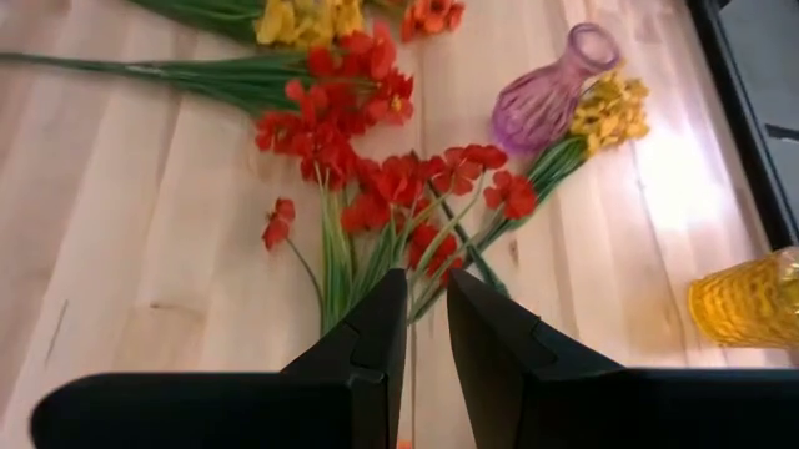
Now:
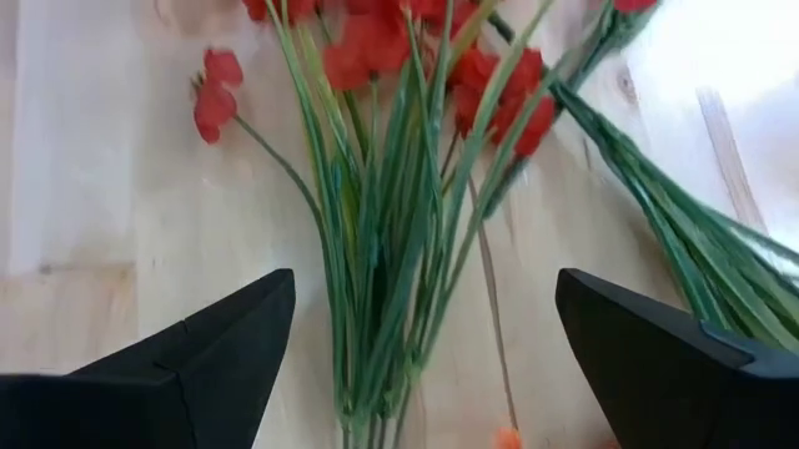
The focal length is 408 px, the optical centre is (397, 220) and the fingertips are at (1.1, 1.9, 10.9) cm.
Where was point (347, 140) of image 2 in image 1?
[346, 262]
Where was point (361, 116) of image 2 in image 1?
[356, 248]
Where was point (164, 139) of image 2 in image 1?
[238, 242]
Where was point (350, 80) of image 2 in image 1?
[353, 229]
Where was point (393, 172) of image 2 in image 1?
[369, 283]
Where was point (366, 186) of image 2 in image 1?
[352, 290]
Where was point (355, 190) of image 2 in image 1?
[345, 291]
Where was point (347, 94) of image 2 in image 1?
[350, 235]
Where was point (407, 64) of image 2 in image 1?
[387, 225]
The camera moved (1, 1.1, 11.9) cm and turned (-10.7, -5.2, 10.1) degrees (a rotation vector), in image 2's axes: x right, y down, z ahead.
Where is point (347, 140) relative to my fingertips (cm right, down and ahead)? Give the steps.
In image 1: (346, 262)
Lens distortion: small
Without the rotation = (346, 262) rotated by (10.7, 5.2, -10.1) degrees = (385, 191)
Shift in y = 191 - 140 = 51 px
Pixels from centre = 191 - 220 = -29 px
Depth = (focal length * move down - pixels from centre * move ahead) / shift = (408 * 1.1 - (-29) * 11.9) / 51 = (448.8 - (-345.1)) / 51 = 793.9 / 51 = 15.6 cm
Right of the camera = (x - centre x) * depth / focal length = (347 - 397) * 15.6 / 408 = -1.9 cm
Down from the camera = (y - centre y) * depth / focal length = (140 - 220) * 15.6 / 408 = -3.1 cm
Offset = (right, down, depth) - fingertips = (-1.9, -3.1, 15.6) - (1.1, 1.9, 10.9) = (-3.0, -5.0, 4.7) cm
If I closed now, would that point be between the fingertips? no
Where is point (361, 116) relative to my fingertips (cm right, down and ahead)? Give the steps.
In image 1: (356, 248)
Lens distortion: small
Without the rotation = (356, 248) rotated by (10.7, 5.2, -10.1) degrees = (392, 175)
Shift in y = 175 - 116 = 59 px
Pixels from centre = 175 - 220 = -45 px
Depth = (focal length * move down - pixels from centre * move ahead) / shift = (408 * 1.1 - (-45) * 11.9) / 59 = (448.8 - (-535.5)) / 59 = 984.3 / 59 = 16.7 cm
Right of the camera = (x - centre x) * depth / focal length = (361 - 397) * 16.7 / 408 = -1.5 cm
Down from the camera = (y - centre y) * depth / focal length = (116 - 220) * 16.7 / 408 = -4.3 cm
Offset = (right, down, depth) - fingertips = (-1.5, -4.3, 16.7) - (1.1, 1.9, 10.9) = (-2.6, -6.2, 5.8) cm
If I closed now, would that point be between the fingertips? no
